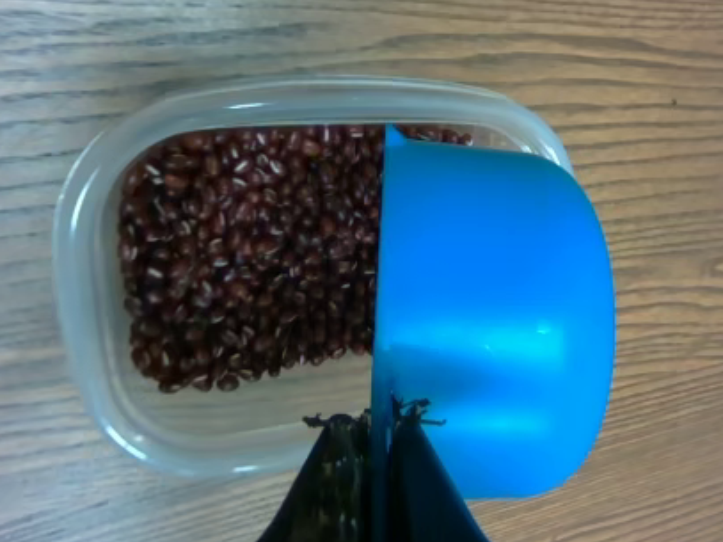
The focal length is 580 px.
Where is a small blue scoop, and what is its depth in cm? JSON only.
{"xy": [492, 347], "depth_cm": 9.8}
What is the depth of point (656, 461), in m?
0.360
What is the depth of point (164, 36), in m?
0.205
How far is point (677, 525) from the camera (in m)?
0.385
